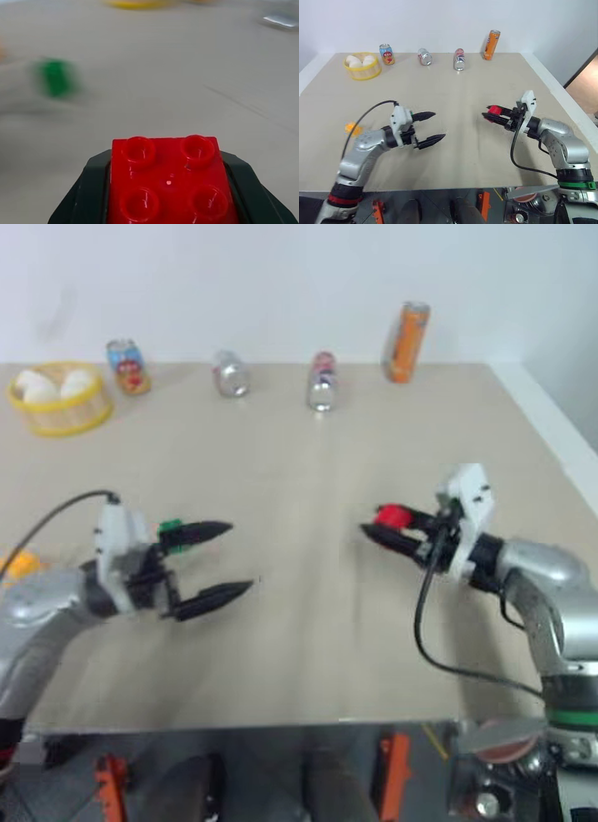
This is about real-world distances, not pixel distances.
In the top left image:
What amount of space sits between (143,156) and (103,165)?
1.2cm

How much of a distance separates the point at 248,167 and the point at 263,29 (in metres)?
0.47

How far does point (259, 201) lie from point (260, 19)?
0.53m

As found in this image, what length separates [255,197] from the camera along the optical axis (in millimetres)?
66

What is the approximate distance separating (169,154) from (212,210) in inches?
0.72

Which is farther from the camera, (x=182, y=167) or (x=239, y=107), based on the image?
(x=239, y=107)

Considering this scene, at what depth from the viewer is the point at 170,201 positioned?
0.211 ft

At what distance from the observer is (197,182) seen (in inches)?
2.67

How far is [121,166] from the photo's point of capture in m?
0.07

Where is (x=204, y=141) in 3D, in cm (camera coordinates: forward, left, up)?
(7.4, -1.5, -0.8)

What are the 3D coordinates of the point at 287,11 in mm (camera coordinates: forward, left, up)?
(518, -250, 182)

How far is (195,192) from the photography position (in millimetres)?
63

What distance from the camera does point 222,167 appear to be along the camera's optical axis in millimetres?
71

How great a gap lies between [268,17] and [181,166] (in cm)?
52.1

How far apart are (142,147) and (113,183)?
1.3 centimetres

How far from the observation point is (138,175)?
0.227 feet

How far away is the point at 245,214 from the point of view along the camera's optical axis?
0.06 metres

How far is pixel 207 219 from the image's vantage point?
59 mm

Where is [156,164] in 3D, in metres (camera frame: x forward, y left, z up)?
(0.071, -0.002, -0.014)
